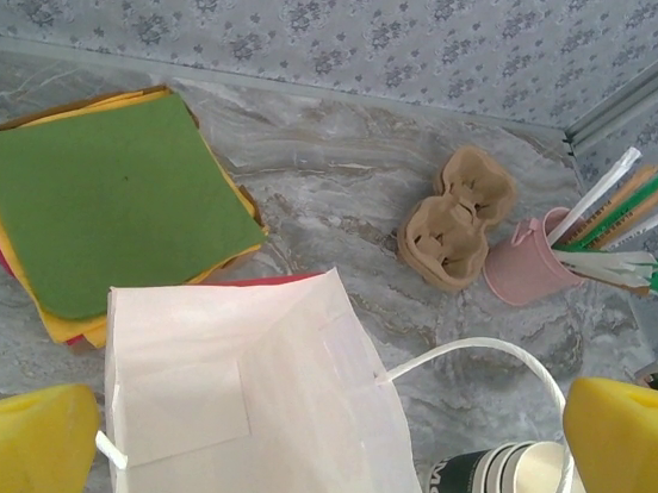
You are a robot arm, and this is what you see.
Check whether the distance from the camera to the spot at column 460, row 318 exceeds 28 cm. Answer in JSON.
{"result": true}
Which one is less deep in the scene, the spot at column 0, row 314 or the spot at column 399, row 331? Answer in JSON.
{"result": "spot at column 0, row 314"}
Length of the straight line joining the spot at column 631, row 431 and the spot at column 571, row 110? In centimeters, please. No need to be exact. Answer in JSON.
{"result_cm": 91}
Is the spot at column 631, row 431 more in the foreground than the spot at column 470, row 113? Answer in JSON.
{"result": true}
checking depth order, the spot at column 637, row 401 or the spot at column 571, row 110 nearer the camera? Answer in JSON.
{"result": "spot at column 637, row 401"}
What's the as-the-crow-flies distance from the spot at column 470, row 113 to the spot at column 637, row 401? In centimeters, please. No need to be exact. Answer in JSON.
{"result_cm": 79}
